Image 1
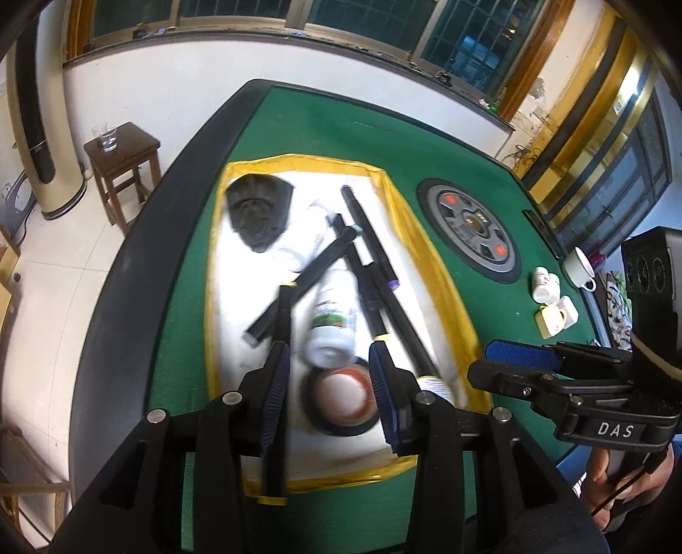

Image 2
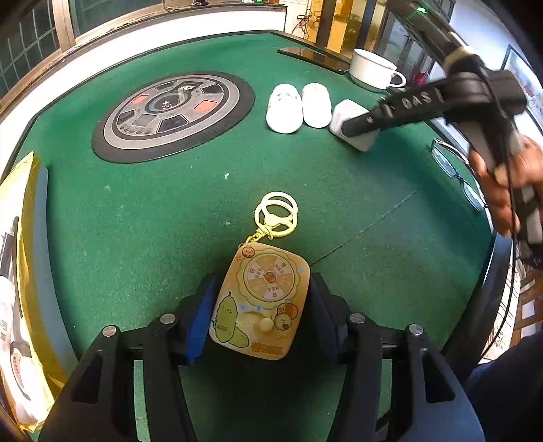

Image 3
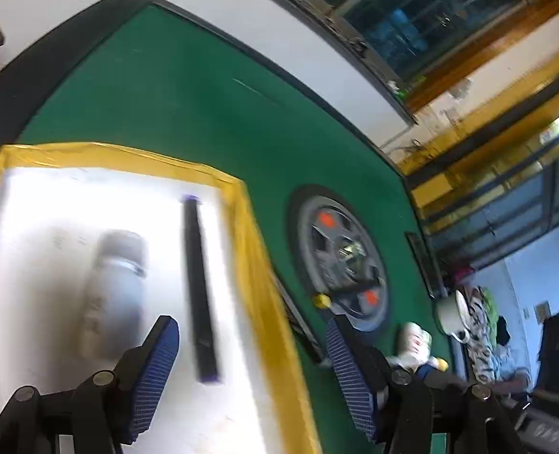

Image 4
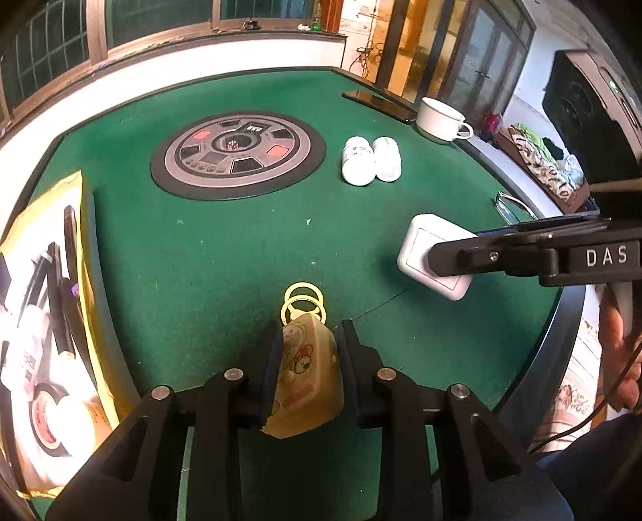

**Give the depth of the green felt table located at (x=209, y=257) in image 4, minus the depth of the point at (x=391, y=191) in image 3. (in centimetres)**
-51.0 cm

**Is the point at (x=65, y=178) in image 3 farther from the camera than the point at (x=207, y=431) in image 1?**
Yes

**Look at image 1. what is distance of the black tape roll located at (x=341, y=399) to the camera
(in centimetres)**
16.4 cm

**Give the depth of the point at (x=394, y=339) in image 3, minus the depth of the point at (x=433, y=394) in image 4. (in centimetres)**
32.1 cm

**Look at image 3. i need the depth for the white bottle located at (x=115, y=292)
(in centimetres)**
14.2 cm

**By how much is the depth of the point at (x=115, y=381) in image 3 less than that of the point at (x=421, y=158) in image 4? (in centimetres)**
25.7 cm

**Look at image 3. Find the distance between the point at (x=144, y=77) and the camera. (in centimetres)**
28.0 cm

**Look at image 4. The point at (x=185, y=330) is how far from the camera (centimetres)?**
15.4 cm

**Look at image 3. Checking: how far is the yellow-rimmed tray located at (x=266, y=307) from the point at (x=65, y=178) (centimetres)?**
16.8 cm

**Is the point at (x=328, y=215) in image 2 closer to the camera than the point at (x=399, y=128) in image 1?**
Yes

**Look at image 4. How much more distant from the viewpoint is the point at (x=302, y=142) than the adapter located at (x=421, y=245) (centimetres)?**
16.4 cm

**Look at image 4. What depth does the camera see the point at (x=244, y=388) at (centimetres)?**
7.3 cm

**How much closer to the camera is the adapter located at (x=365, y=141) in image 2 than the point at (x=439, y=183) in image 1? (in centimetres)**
24.8 cm

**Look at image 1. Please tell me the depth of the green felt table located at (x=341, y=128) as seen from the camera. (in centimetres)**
44.6 cm

